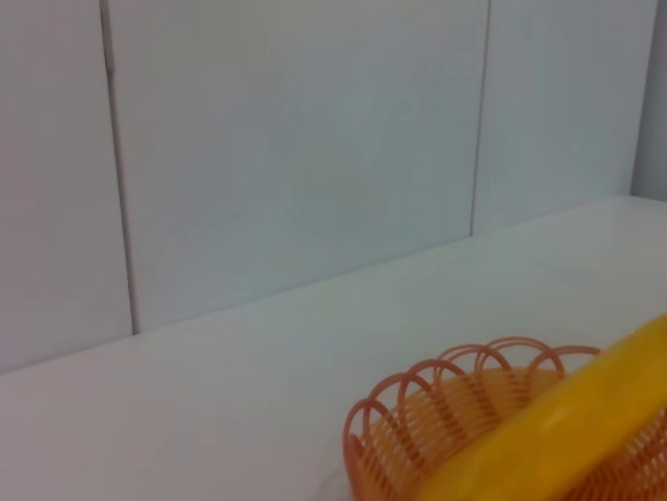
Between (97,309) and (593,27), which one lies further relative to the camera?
(593,27)

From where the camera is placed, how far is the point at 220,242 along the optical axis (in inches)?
19.00

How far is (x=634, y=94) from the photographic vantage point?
85.4cm

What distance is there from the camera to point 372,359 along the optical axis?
42.8 centimetres

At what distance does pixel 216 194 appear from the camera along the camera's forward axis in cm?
46.8

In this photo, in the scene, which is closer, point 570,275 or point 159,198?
point 159,198

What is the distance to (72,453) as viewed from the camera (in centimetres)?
32.8

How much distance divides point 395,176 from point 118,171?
0.876 ft

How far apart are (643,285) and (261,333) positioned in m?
0.347

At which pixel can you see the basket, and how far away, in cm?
(417,389), 29.1 cm

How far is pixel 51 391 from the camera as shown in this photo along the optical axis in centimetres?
38.5

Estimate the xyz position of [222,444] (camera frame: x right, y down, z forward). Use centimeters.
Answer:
(-5.5, 10.0, 33.6)

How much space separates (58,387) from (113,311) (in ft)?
0.224

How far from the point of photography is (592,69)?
767 mm

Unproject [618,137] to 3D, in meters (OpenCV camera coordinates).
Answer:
(0.391, -0.156, 0.859)

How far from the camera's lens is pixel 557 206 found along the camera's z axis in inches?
31.71

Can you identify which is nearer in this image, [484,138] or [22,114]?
[22,114]

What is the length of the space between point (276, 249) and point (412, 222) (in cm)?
16.7
